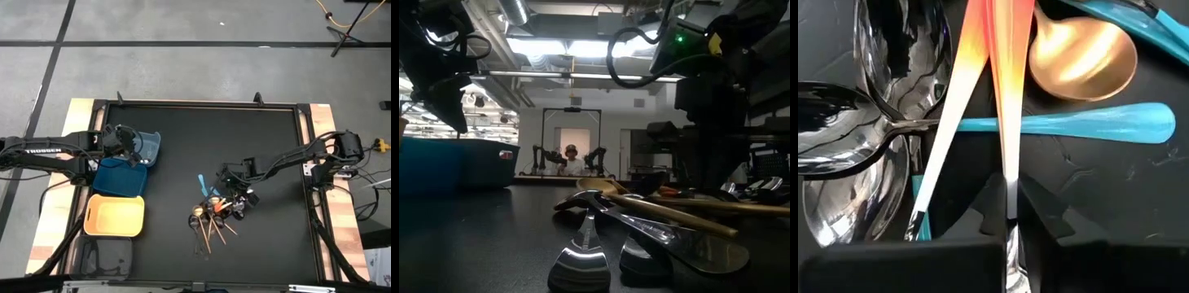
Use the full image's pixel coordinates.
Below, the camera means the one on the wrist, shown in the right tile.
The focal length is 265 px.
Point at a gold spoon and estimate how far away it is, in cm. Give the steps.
Pixel: (1080, 53)
Opposite edges: (1031, 45), (1135, 74)
Size in the image = sqrt((1135 - 1031)**2 + (74 - 45)**2) = 108 px
Physical size ~ 4.4 cm
Depth = focal length * physical size / size in the image = 265 * 4.4 / 108 = 10.8 cm
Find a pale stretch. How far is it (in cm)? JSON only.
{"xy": [1010, 176], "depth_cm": 9.9}
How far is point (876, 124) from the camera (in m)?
0.102
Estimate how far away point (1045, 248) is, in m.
0.066
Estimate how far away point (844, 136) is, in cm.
9.9
